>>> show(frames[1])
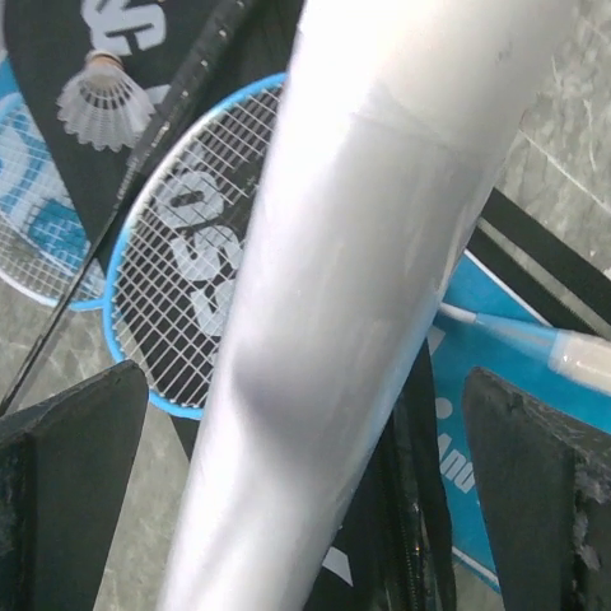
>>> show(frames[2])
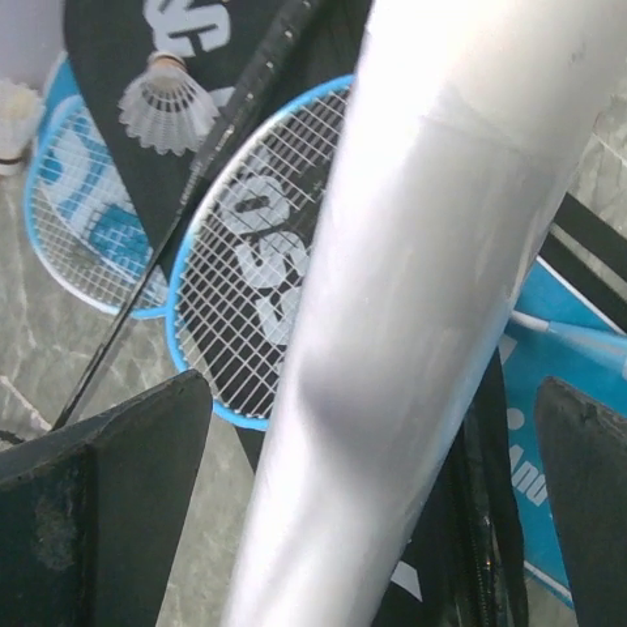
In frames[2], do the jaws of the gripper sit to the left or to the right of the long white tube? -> left
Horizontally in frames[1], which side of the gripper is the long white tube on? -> right
